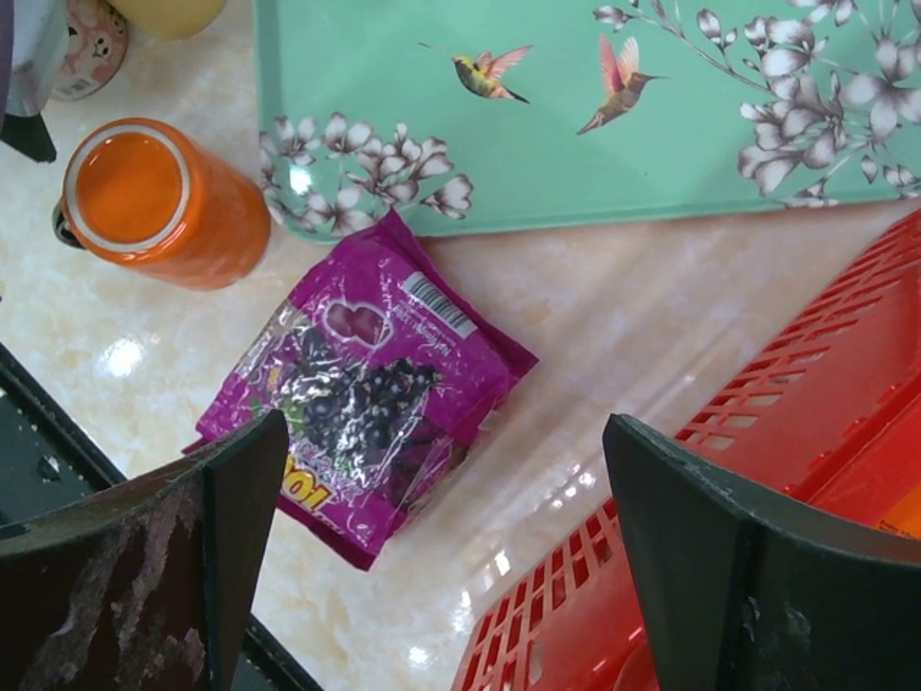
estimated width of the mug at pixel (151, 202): 0.077 m
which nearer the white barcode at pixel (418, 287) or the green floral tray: the white barcode
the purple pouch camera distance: 0.310 m
